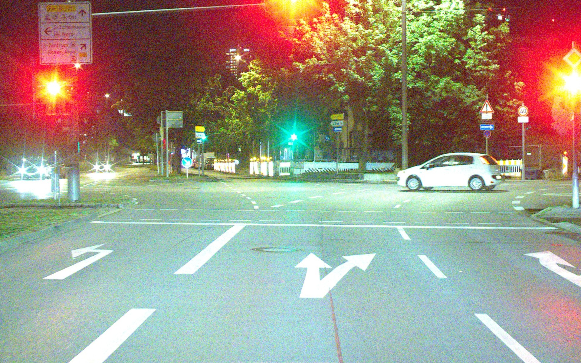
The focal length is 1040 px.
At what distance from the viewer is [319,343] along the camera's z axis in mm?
8706

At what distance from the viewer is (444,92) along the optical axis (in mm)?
60369

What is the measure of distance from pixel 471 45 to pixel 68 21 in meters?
35.4

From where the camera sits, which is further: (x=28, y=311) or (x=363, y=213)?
(x=363, y=213)

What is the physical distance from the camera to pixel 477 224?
23136mm

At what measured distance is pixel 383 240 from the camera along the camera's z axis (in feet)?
62.7

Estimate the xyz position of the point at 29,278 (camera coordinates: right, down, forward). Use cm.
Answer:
(-319, 123, 1278)

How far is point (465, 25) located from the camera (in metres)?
60.3

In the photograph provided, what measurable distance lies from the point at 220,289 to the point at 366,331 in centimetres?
305

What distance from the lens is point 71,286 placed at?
12265 millimetres

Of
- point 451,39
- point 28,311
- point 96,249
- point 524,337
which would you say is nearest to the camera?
point 524,337

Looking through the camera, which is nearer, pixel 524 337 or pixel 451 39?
pixel 524 337

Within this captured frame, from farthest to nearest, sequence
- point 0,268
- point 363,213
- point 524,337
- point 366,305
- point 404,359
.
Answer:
1. point 363,213
2. point 0,268
3. point 366,305
4. point 524,337
5. point 404,359

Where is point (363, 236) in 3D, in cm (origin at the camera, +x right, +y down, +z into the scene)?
(145, 113, 2008)

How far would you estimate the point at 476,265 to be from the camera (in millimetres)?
14949

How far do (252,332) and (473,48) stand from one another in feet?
175

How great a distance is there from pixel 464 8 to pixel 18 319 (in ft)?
170

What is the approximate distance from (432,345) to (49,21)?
2326 centimetres

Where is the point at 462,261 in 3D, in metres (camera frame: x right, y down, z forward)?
(2.59, 1.24, 15.43)

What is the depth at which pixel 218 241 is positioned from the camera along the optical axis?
61.2ft

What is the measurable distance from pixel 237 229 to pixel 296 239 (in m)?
3.05

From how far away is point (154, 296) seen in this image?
1135 cm

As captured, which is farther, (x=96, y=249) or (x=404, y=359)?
(x=96, y=249)
